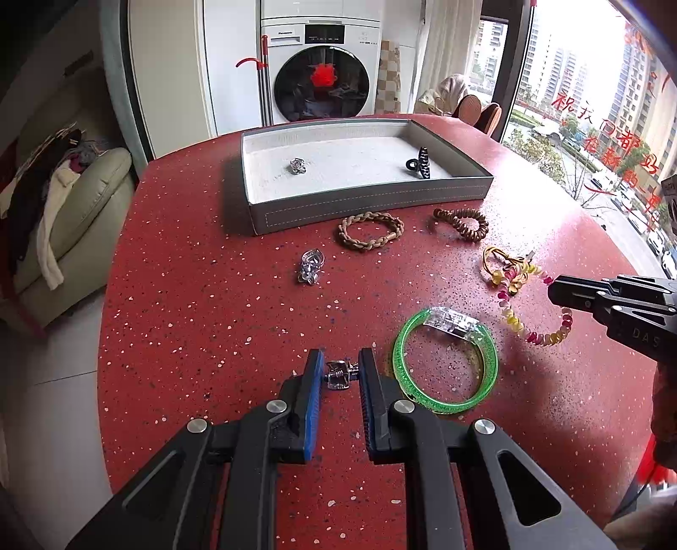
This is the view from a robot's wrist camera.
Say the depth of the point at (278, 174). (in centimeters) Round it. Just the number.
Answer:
30
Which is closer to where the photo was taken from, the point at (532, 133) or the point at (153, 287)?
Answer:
point at (153, 287)
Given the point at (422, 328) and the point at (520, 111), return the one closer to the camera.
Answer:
point at (422, 328)
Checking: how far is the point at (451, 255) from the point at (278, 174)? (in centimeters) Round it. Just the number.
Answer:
22
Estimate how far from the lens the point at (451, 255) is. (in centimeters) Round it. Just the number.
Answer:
23
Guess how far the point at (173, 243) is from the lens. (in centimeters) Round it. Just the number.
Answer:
23
